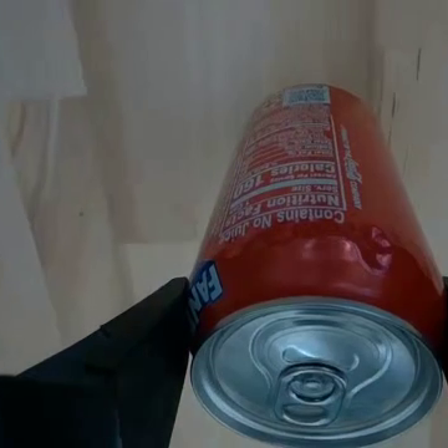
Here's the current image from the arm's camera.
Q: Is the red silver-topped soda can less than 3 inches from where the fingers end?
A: yes
